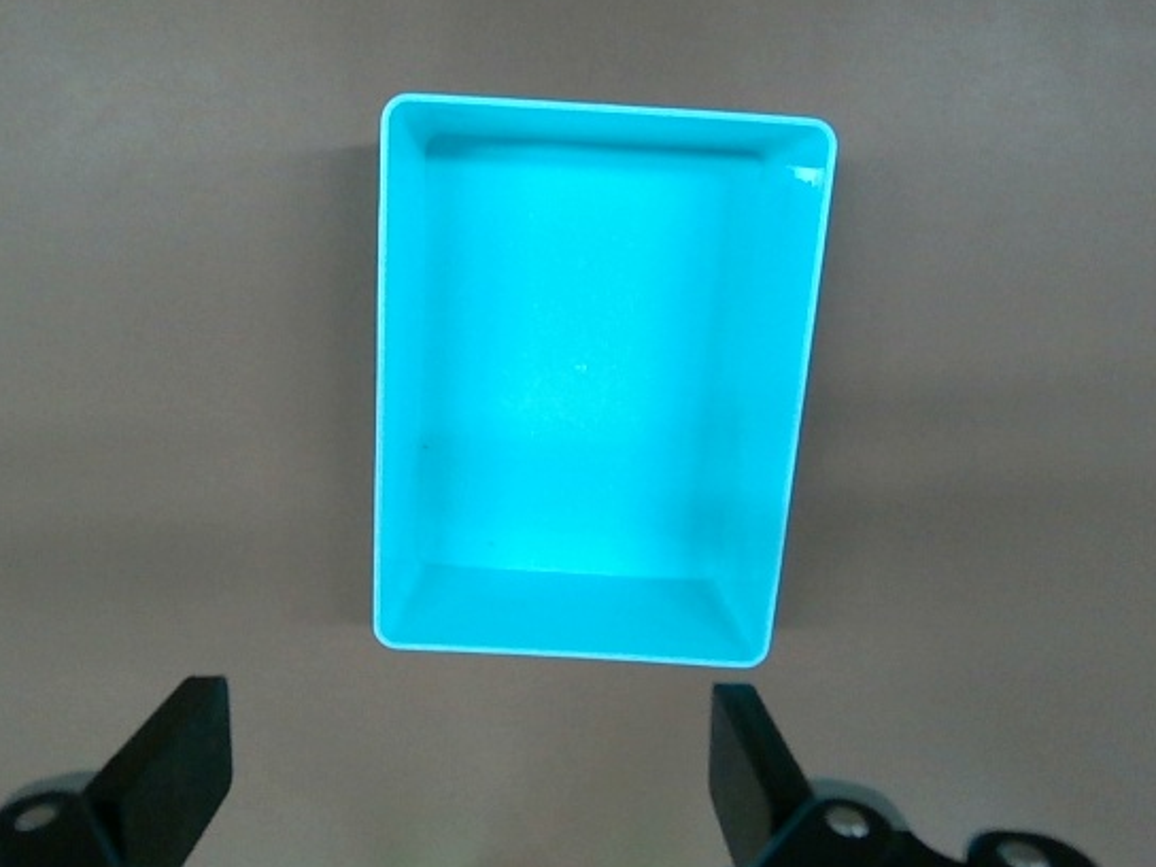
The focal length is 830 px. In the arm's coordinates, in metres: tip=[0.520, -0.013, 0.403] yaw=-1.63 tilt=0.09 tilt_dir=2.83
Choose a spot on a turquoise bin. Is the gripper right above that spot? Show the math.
Turquoise bin: at (600, 270)
Where the gripper would land: (522, 373)
Offset right in the image ~ 0.051 m
Offset up in the image ~ 0.068 m
Image right, in the arm's axes = (cos(yaw), sin(yaw)) = (cos(-1.63), sin(-1.63)) = (-0.059, -0.998)
Image up, in the arm's axes = (-sin(yaw), cos(yaw)) = (0.998, -0.059)
Move = offset right * image right + offset up * image up = 0.051 * (-0.059, -0.998) + 0.068 * (0.998, -0.059) = (0.065, -0.055) m
Goal = tip + move = (0.520, -0.013) + (0.065, -0.055) = (0.585, -0.068) m
Length of the move = sqrt(0.065**2 + (-0.055)**2) = 0.085 m
Lined up (within 0.02 m)? 0.085 >= 0.02, so no
